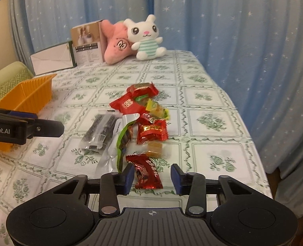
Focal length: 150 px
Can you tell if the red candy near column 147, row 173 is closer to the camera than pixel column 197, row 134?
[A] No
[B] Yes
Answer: B
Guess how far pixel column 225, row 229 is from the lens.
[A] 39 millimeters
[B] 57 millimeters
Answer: A
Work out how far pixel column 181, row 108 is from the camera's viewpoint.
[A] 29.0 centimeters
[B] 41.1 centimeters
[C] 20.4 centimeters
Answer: A
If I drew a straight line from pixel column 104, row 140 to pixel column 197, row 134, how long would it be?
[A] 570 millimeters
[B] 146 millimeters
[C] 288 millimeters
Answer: B
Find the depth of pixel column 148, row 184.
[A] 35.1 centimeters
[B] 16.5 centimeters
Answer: B
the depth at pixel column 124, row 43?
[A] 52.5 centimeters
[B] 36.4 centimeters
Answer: A
